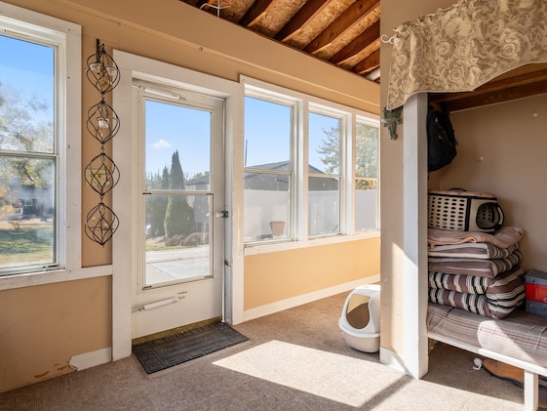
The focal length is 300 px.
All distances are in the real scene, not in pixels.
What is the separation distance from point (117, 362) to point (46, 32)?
2.37 meters

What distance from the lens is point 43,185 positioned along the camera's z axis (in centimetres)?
212

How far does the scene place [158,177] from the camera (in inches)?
106

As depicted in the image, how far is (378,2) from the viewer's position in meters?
2.91

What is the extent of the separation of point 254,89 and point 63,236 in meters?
2.15

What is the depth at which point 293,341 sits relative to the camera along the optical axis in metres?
2.59

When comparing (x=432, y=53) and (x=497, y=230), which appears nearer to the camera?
(x=432, y=53)

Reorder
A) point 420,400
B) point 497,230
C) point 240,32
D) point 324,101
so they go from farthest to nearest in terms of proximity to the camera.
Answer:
point 324,101
point 240,32
point 497,230
point 420,400

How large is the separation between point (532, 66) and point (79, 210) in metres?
3.11

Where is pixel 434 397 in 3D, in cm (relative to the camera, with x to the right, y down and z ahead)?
(98, 117, 183)

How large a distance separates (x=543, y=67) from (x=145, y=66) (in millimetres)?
2731

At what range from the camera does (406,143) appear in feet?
6.64

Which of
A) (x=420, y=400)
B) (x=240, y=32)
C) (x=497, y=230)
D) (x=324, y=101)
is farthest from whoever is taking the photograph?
(x=324, y=101)

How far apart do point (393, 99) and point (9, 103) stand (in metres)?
2.52

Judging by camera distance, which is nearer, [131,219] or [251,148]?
[131,219]

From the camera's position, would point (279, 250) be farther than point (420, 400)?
Yes

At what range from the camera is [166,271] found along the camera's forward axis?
2734 mm

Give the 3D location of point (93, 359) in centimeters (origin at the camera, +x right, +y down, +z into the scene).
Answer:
(-131, 112, 223)

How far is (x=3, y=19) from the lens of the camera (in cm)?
192

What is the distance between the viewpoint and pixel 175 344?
2.57 meters

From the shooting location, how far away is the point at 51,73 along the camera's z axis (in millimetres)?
2132

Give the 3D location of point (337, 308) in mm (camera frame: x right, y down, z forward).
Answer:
(716, 1145, 3348)

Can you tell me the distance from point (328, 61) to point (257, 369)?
3.44 meters
